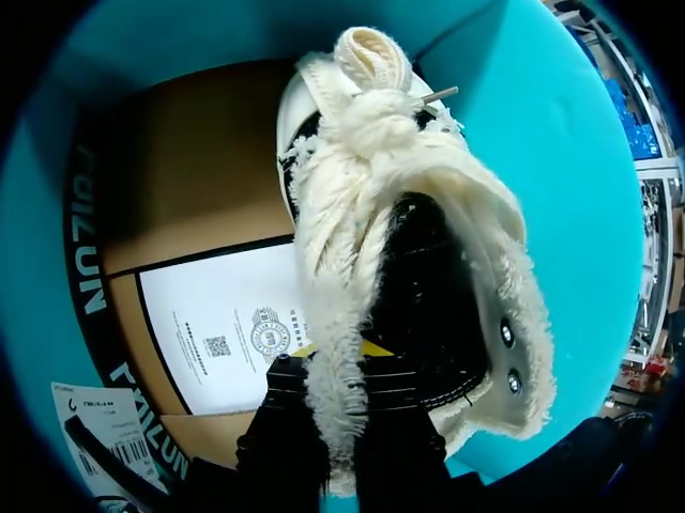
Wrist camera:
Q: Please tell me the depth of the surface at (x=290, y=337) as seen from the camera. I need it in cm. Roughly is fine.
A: Approximately 14 cm.
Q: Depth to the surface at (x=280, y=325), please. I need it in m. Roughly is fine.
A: It's roughly 0.13 m from the lens.
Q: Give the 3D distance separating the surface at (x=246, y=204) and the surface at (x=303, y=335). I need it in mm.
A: Around 89 mm, point to point.
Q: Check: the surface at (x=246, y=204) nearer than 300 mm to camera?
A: Yep
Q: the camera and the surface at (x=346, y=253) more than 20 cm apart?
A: Nope
